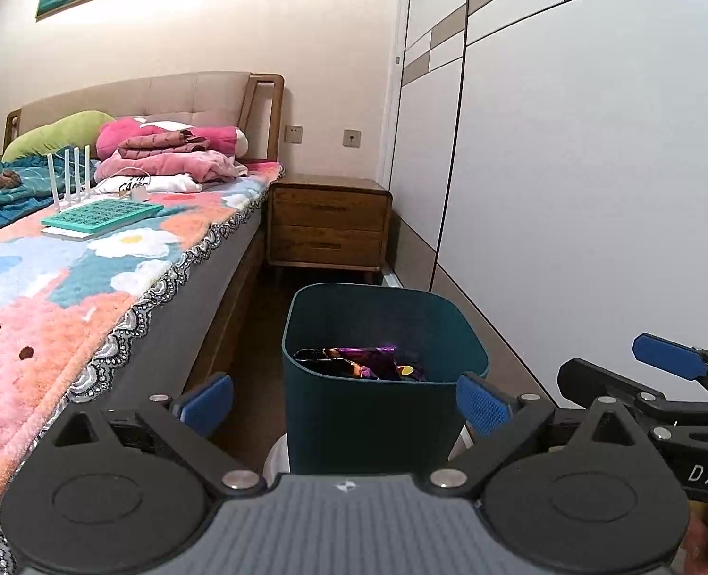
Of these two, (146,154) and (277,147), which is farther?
(277,147)

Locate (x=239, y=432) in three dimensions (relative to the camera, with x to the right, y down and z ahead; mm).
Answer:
(-274, 348, 766)

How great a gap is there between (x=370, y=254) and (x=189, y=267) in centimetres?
103.9

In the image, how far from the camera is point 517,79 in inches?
20.87

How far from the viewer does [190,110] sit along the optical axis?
4.386 ft

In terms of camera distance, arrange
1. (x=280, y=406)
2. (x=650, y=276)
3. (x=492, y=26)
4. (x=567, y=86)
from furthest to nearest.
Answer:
(x=280, y=406), (x=492, y=26), (x=567, y=86), (x=650, y=276)

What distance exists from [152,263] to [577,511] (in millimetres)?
514

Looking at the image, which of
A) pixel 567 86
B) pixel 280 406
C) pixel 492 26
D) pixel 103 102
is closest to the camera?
pixel 567 86

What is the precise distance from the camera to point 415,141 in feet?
3.97

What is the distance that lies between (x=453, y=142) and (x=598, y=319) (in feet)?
2.11

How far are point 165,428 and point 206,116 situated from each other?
5.365ft

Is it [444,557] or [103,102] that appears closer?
[444,557]

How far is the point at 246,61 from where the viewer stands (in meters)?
1.38

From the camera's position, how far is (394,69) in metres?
1.45

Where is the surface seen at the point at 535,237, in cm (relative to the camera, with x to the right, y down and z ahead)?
(29.8, -8.2, 52.2)

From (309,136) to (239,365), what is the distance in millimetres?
1130

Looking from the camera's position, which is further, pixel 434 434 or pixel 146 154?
pixel 146 154

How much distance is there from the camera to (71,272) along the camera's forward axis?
35.1 cm

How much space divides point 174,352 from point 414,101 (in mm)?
1240

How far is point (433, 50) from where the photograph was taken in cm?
101.1

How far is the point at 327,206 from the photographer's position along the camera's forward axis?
1.36 metres

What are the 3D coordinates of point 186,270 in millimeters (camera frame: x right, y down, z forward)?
(-240, -25, 467)

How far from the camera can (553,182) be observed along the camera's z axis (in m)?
0.47
